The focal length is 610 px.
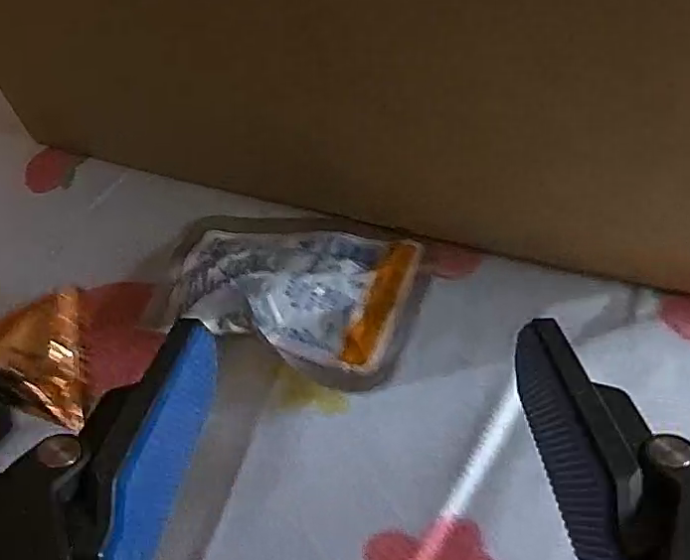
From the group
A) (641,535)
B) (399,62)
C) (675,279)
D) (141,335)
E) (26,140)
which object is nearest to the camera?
(641,535)

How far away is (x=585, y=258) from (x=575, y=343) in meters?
0.022

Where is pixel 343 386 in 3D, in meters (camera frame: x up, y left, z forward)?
(-0.027, 0.000, 0.155)

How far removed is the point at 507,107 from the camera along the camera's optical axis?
0.390 feet

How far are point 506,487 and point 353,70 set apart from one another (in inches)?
3.93

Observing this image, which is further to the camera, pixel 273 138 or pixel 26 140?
pixel 26 140

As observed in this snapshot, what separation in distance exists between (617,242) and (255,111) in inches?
3.87

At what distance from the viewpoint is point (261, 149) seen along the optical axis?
0.169m

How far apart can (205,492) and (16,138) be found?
0.192m

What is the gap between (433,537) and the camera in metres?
0.129

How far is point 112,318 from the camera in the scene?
0.180m

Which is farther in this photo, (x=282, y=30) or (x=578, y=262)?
(x=578, y=262)

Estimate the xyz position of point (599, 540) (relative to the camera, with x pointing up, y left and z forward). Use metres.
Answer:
(-0.036, -0.033, 0.072)

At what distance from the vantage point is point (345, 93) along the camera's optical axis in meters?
0.135

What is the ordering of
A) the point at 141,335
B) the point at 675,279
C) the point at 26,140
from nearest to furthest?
the point at 675,279
the point at 141,335
the point at 26,140

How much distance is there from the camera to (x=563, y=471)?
0.089 m

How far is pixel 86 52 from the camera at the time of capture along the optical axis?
0.162 meters

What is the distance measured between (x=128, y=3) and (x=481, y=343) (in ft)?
0.407

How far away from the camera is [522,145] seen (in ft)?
0.416

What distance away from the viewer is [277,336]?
0.487 feet

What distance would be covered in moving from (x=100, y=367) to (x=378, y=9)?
0.411 ft

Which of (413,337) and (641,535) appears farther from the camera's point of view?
(413,337)

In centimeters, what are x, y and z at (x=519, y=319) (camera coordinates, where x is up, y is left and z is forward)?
(-1.1, -4.5, 15.6)
